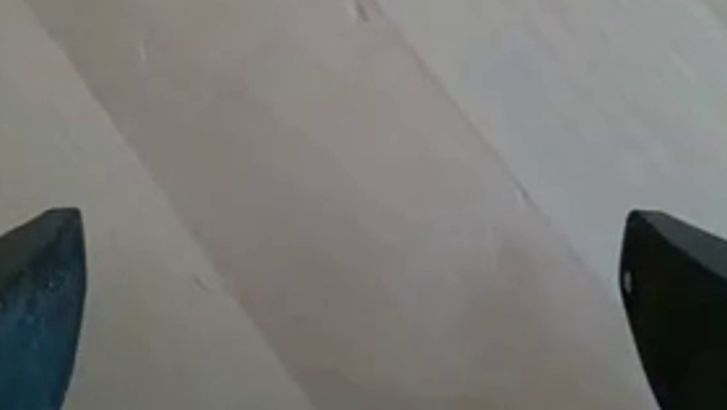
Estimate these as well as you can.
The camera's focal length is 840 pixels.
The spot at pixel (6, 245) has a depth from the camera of 8.8 cm.
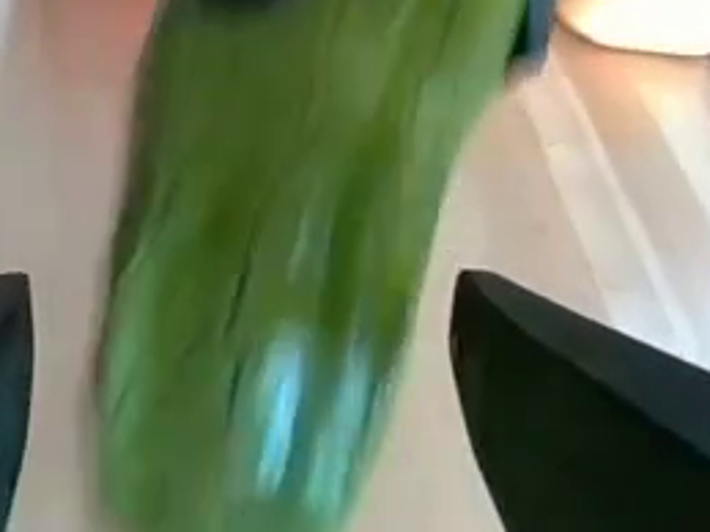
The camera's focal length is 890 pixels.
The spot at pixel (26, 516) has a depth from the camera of 24.0 cm.
